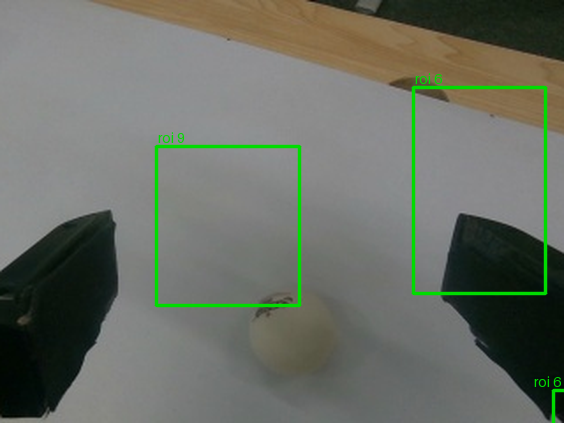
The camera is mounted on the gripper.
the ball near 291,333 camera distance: 16.8 cm.
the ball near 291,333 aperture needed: 4.0 cm.
